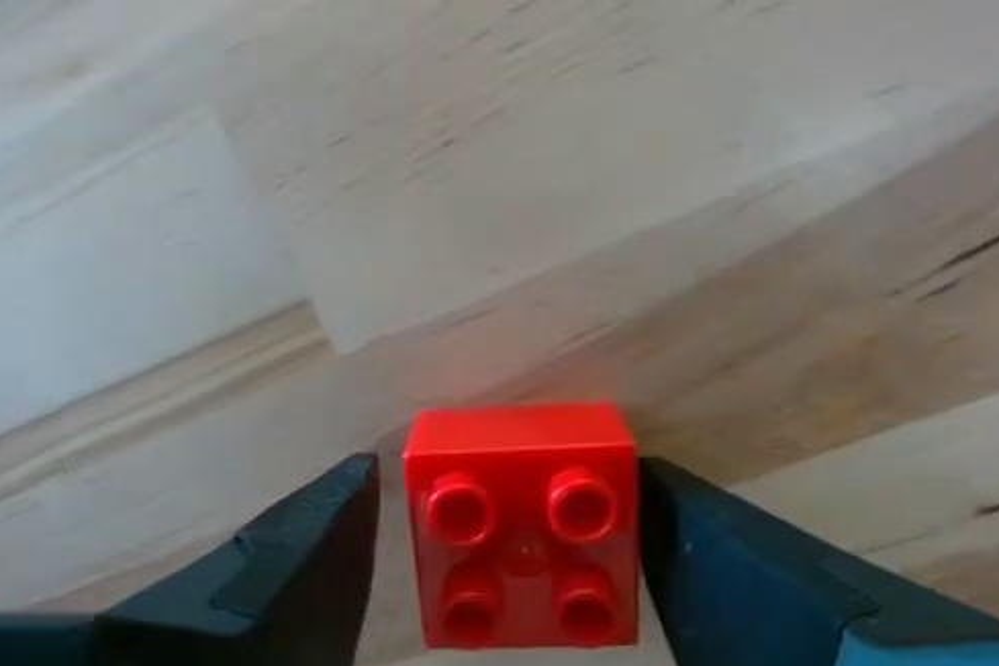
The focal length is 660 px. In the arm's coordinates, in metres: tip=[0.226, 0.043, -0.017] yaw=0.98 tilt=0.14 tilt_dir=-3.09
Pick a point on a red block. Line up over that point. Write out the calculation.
Red block: pixel (524, 493)
Going straight down, the gripper lands at: (519, 489)
Offset right in the picture ≈ 0.001 m
Offset up in the picture ≈ 0.008 m
Picture right, in the arm's axes = (cos(yaw), sin(yaw)) = (cos(0.98), sin(0.98)) = (0.557, 0.830)
Picture up, in the arm's axes = (-sin(yaw), cos(yaw)) = (-0.830, 0.557)
Move = offset right × picture right + offset up × picture up = 0.001 × (0.557, 0.830) + 0.008 × (-0.830, 0.557) = (-0.006, 0.005) m
Goal = tip + move = (0.226, 0.043) + (-0.006, 0.005) = (0.220, 0.048) m
Distance to move = √((-0.006)² + 0.005²) = 0.008 m
Lined up to begin with (within 0.02 m)? 0.008 < 0.02, so yes
